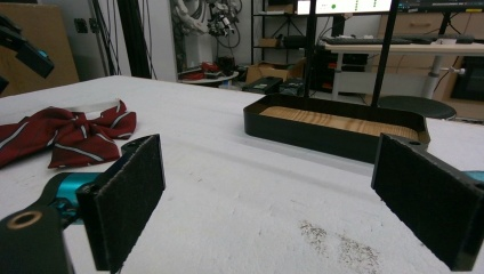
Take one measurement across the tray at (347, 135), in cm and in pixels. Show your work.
Actual size ~ 19.0 cm
Edge pixels: (245, 116), (427, 142)
Size in the image = sqrt((427 - 245)**2 + (142 - 116)**2) = 184 px
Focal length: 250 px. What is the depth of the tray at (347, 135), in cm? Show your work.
Distance = focal length * actual size / size in the image = 250 * 19.0 / 184 = 25.8 cm
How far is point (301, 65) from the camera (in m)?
2.63
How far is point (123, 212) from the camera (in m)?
0.07
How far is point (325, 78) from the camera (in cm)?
260.7
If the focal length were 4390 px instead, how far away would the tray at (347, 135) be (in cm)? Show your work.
Distance = focal length * actual size / size in the image = 4390 * 19.0 / 184 = 453.3 cm
